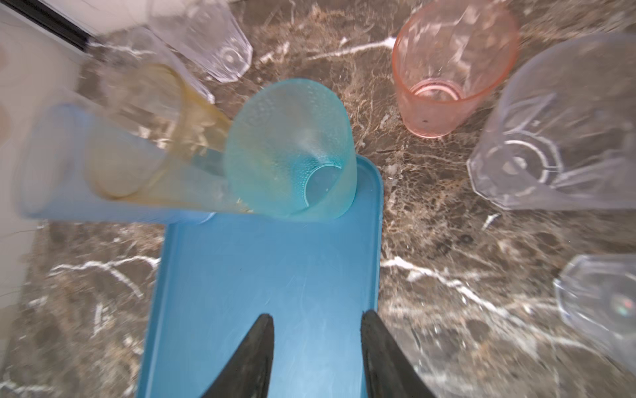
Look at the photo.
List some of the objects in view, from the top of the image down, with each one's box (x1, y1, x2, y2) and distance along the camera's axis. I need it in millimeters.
- clear plastic cup: [148, 0, 253, 82]; 243 mm
- clear plastic cup: [98, 27, 215, 103]; 395 mm
- blue tray: [137, 156, 383, 398]; 224 mm

